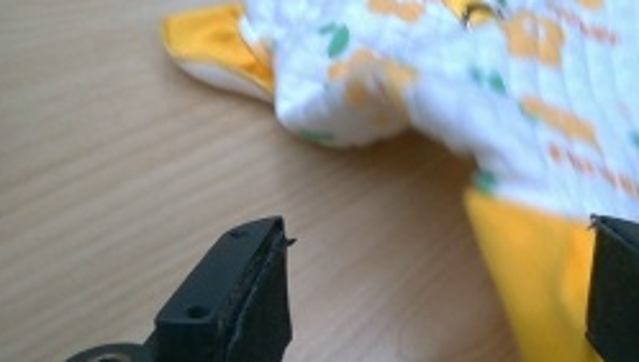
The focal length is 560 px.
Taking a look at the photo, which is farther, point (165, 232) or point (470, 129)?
point (165, 232)

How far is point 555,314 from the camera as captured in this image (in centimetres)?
12.0

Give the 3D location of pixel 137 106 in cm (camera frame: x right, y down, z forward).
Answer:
(-7.2, -2.9, 23.5)

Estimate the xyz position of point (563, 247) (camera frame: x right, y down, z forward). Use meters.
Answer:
(0.064, 0.017, 0.139)

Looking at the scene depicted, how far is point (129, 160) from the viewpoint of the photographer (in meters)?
0.216

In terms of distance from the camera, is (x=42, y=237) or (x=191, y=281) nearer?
(x=191, y=281)

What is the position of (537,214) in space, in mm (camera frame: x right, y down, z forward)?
(60, 9, 148)

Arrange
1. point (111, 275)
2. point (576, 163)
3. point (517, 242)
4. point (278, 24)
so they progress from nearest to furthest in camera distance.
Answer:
1. point (517, 242)
2. point (576, 163)
3. point (111, 275)
4. point (278, 24)

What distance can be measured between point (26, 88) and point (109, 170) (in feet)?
0.200

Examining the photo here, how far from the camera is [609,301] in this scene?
89 millimetres

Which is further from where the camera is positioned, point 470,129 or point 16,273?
point 16,273

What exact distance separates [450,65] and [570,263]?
0.256 ft

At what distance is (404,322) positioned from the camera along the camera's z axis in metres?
0.171

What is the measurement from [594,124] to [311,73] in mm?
103

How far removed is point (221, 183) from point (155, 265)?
1.53 inches

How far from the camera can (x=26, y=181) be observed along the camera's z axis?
211mm

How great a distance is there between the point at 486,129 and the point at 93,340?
0.434ft

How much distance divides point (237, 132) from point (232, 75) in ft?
0.080

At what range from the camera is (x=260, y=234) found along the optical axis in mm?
96

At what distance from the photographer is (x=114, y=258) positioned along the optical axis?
0.189 m

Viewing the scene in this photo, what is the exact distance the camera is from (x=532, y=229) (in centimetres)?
14.3

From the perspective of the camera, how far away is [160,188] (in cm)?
20.8

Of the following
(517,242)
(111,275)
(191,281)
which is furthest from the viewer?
(111,275)
